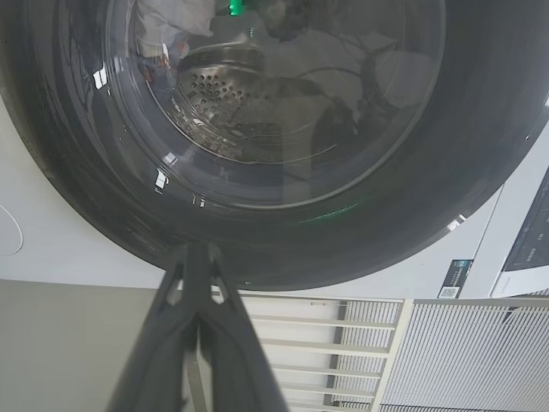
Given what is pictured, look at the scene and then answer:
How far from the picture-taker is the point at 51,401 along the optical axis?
69.3cm

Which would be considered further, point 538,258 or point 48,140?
point 538,258

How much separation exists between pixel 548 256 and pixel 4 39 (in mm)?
598

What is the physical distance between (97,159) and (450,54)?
315mm

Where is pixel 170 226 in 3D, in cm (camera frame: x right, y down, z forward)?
(-10.8, 2.3, 37.8)

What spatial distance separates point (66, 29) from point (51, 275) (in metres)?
0.34

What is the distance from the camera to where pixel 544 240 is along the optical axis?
452 mm

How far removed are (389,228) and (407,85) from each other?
0.443 feet

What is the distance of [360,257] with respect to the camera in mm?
399

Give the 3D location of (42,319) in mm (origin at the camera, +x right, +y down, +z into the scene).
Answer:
(-447, 224, 665)

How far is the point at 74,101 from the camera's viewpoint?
11.95 inches

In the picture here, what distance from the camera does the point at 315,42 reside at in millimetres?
329

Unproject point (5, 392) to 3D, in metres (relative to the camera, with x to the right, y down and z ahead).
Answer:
(-0.443, 0.315, 0.557)

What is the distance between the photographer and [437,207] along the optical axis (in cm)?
36.6

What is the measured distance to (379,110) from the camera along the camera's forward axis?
1.122ft

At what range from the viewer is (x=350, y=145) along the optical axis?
0.36 m

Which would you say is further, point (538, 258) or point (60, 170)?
point (538, 258)

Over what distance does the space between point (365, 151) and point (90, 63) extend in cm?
26.3

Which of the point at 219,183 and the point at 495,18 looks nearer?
the point at 495,18

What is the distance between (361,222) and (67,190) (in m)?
0.29

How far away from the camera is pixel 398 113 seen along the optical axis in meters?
0.34
